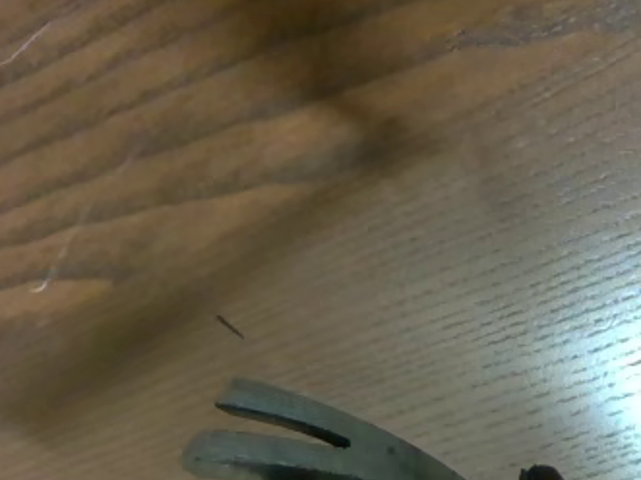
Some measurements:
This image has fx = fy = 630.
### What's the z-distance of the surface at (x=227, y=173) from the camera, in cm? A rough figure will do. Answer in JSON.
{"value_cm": 19}

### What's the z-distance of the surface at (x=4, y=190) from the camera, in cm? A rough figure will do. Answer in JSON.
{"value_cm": 21}

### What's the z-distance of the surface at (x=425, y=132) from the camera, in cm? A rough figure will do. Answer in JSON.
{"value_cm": 17}

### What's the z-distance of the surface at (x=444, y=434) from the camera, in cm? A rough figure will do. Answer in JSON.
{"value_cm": 19}

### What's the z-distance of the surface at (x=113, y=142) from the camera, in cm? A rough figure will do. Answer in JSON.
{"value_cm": 20}

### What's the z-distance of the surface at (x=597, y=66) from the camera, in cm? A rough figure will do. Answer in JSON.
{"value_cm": 15}

